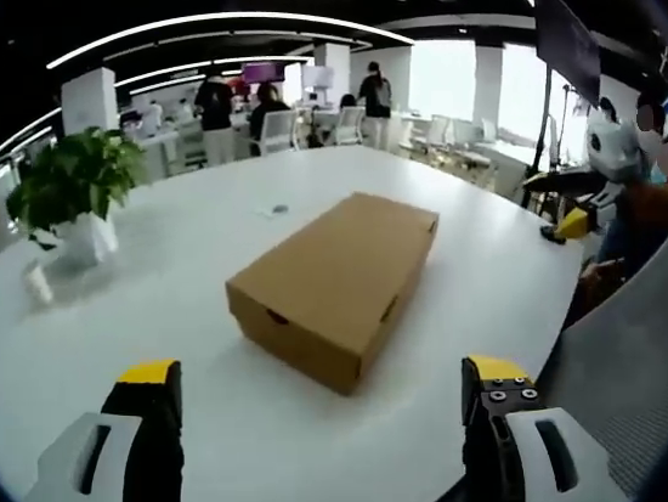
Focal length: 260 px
(1) How far is the white round table at (169, 263) located from the point at (253, 51), in centimetres? Return JSON.
Solution: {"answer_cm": 726}
(2) does the brown cardboard shoe box at (337, 281) sit further than 30 cm away from the lens
Return JSON.
Solution: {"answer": false}
(3) Estimate the real-world distance between the brown cardboard shoe box at (337, 281) and the point at (483, 120). Report lengths in centimetres. Return JSON.
Solution: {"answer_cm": 453}
(4) Tell me the distance between the point at (182, 169) and the point at (273, 281). Report lengths in centimetres. Return JSON.
Solution: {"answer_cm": 322}
